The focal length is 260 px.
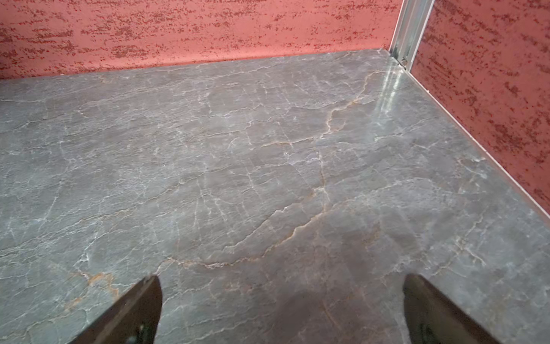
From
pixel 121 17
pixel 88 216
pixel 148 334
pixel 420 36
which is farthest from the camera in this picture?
pixel 420 36

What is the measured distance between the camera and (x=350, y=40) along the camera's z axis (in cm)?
43.4

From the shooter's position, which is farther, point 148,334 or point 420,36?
point 420,36

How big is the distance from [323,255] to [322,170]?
0.267 feet

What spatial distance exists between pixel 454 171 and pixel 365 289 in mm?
148

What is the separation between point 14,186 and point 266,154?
0.792 feet

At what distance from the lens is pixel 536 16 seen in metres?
0.245

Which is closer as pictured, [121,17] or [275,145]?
[275,145]

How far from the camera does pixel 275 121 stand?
30.0 centimetres

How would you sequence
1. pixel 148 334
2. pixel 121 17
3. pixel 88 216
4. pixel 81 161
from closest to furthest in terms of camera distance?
pixel 148 334
pixel 88 216
pixel 81 161
pixel 121 17

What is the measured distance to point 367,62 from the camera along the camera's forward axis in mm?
380

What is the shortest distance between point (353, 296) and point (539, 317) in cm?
11.8

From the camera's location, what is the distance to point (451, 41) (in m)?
0.354

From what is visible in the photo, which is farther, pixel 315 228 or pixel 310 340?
pixel 315 228

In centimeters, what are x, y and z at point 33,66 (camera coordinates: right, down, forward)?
(-36.9, -15.1, 38.2)

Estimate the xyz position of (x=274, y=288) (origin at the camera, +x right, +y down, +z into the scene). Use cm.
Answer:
(0.0, 7.5, 18.6)

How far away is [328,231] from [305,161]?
0.074 metres

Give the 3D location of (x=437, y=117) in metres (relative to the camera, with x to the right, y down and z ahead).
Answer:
(0.193, -0.061, 0.297)

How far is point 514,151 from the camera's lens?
294 mm

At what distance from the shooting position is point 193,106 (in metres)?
0.321

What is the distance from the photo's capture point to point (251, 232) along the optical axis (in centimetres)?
21.3

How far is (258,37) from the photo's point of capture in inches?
16.05

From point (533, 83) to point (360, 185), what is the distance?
219 millimetres
